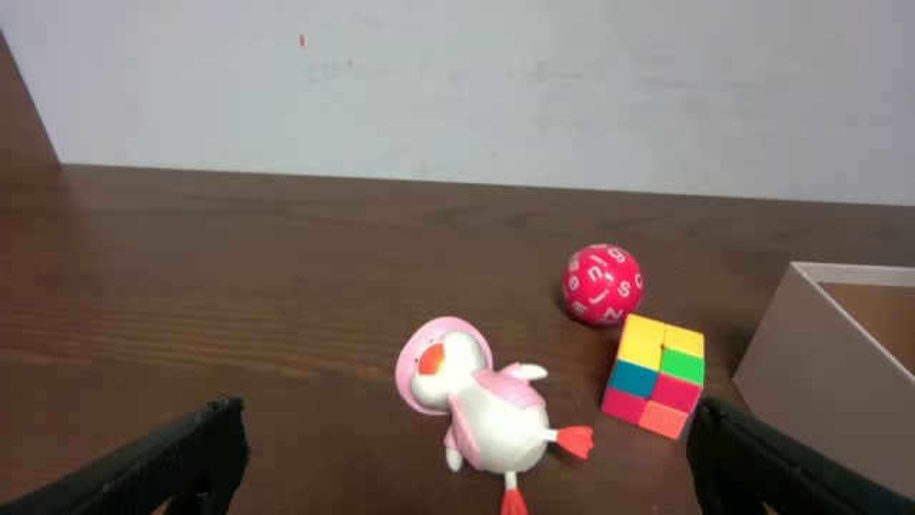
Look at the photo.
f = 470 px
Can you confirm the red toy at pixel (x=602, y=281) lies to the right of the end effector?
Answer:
Yes.
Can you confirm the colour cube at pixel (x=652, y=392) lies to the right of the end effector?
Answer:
Yes.
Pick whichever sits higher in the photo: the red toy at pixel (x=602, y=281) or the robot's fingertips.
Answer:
The red toy at pixel (x=602, y=281) is higher in the photo.
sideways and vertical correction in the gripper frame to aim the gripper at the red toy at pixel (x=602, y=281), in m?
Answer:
It's 0.105 m right and 0.095 m down.
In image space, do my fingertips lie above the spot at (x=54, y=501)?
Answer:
Yes.
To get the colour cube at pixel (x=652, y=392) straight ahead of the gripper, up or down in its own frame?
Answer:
Shift down.
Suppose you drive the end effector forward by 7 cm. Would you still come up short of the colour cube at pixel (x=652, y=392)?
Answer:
Yes.
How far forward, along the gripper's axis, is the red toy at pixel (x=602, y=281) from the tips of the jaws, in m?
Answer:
0.232 m ahead.
